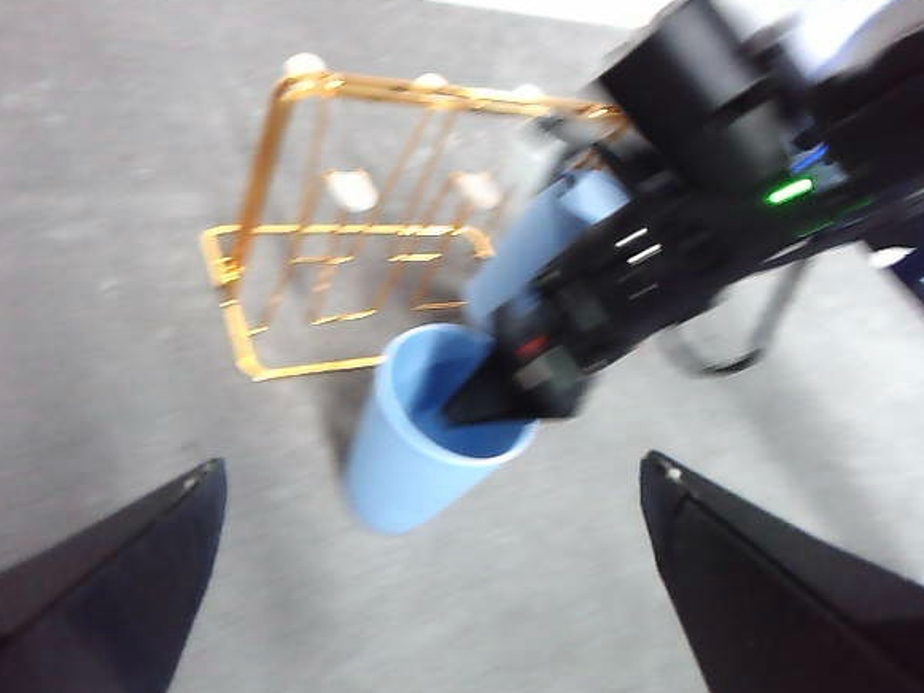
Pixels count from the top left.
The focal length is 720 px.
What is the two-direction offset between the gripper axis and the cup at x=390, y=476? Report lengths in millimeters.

22 mm to the left, then 120 mm down

